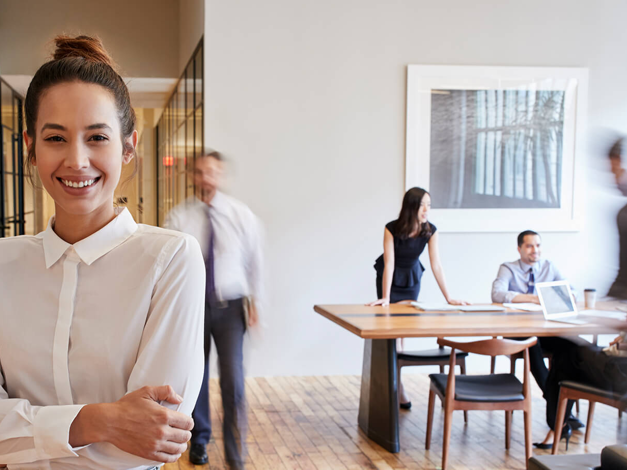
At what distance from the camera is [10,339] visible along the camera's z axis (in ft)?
3.22

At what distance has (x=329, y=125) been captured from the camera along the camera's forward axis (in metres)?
5.37

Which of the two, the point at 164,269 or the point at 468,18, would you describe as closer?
the point at 164,269

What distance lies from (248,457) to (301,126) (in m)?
2.85

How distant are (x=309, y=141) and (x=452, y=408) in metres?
2.71

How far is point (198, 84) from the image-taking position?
553 centimetres

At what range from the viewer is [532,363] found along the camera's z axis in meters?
4.40

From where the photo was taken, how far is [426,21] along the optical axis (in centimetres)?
551

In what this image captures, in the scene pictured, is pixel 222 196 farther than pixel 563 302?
No

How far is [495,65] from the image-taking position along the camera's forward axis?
5633 mm

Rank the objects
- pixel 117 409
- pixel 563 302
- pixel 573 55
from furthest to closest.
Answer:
pixel 573 55 > pixel 563 302 > pixel 117 409

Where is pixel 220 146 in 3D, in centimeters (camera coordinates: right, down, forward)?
(-78, -74, 516)

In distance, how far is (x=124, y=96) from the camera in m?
1.09

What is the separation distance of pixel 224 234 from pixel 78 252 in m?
2.37

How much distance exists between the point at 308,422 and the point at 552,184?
10.4 ft

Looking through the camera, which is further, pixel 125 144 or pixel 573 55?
pixel 573 55

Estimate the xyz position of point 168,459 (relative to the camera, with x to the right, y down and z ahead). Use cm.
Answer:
(-22, 34, 92)

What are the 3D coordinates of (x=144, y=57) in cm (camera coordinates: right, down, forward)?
(-195, -206, 705)

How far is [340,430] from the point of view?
4.05 meters

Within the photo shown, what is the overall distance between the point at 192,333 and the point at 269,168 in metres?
4.31

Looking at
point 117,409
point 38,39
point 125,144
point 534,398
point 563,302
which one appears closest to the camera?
point 117,409

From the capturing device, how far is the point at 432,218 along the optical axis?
555 centimetres

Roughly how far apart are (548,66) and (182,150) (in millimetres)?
3838
